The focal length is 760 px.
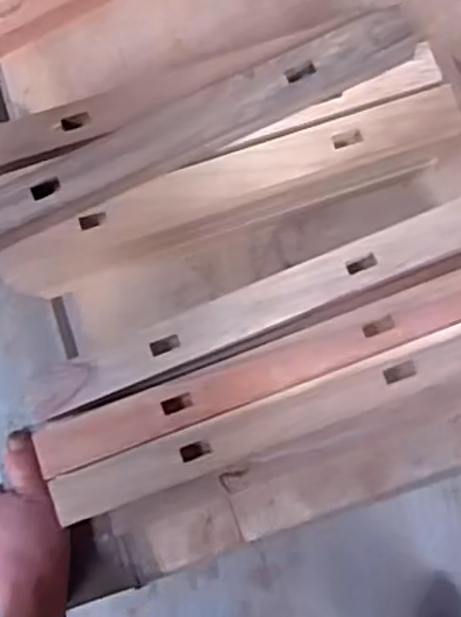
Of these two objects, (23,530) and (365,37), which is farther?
(23,530)

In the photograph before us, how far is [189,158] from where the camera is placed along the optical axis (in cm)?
49.2

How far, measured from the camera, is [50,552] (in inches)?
23.21

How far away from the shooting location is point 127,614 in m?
1.271

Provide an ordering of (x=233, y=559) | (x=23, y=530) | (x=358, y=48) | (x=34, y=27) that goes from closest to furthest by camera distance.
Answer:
(x=358, y=48)
(x=23, y=530)
(x=34, y=27)
(x=233, y=559)

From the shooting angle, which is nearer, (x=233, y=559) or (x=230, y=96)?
(x=230, y=96)

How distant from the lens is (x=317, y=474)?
0.600 m

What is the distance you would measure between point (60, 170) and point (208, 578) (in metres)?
0.936

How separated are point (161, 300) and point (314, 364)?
175 millimetres

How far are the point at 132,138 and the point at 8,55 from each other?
0.255 metres

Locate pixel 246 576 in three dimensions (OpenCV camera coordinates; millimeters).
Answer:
(27, 428, 1258)

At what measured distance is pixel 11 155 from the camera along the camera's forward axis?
0.519m

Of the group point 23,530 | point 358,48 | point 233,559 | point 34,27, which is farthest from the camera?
point 233,559

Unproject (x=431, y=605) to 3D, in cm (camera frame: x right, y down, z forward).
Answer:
(31.5, 46.2, 122.0)

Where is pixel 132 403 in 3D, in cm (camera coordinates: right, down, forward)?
(-6.2, 6.0, 49.2)

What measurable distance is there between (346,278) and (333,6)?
0.277 metres

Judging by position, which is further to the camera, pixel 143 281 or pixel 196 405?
pixel 143 281

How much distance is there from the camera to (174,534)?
59.5 centimetres

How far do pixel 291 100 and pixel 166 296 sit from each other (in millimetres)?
206

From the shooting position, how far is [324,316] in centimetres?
49.0

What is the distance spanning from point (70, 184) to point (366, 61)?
8.01 inches

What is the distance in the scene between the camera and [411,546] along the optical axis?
1251 millimetres

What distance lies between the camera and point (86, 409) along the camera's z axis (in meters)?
0.497
